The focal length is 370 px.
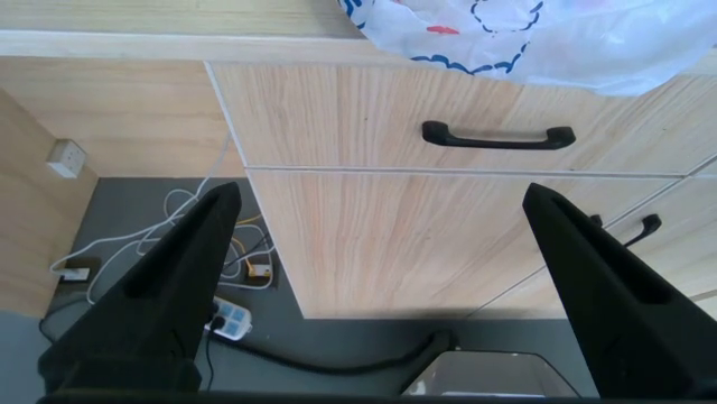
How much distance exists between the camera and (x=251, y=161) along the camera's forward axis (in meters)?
0.353

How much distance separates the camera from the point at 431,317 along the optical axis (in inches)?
38.42

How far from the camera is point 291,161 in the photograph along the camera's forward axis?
35.3 centimetres

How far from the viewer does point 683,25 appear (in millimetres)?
187

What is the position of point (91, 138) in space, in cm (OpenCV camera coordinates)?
(-72.0, -18.2, 100.2)

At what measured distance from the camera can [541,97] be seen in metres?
0.283

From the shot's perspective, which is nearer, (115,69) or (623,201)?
(623,201)

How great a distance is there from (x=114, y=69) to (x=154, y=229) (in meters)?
0.455

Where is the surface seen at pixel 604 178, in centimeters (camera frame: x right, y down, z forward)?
(25.3, -2.8, 38.4)

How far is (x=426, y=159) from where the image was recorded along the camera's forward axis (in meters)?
0.351

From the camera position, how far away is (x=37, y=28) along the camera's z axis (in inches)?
8.56

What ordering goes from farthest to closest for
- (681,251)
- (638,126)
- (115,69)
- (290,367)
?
(290,367) > (115,69) > (681,251) > (638,126)

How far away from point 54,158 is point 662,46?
1239 millimetres

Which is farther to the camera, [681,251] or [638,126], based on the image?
[681,251]

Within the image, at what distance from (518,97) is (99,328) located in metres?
0.291

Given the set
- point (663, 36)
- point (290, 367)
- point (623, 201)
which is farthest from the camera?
point (290, 367)

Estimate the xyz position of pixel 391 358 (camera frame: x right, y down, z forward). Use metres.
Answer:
(0.086, 0.401, 0.985)

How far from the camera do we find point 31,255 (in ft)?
3.062

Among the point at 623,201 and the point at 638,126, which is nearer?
the point at 638,126

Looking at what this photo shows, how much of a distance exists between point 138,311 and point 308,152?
0.901 ft

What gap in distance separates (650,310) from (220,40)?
0.240m

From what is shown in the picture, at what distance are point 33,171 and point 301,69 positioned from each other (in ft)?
3.386

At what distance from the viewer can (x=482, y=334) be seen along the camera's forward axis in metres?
1.024
